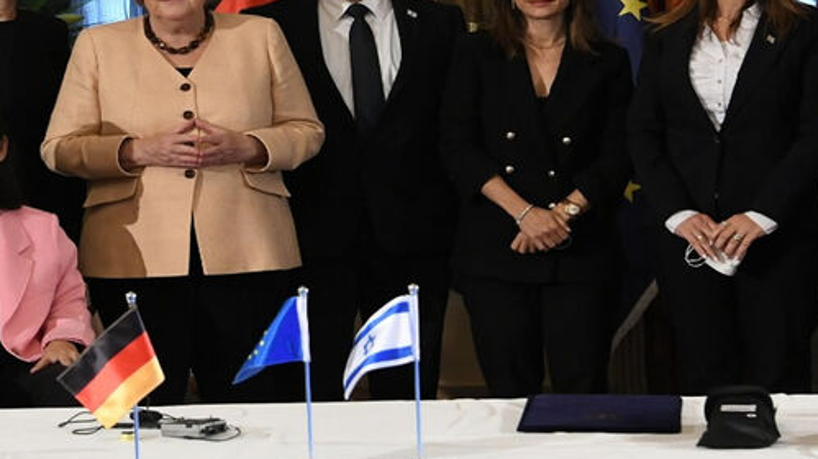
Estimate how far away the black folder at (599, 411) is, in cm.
316.4
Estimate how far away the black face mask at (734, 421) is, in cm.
299.6
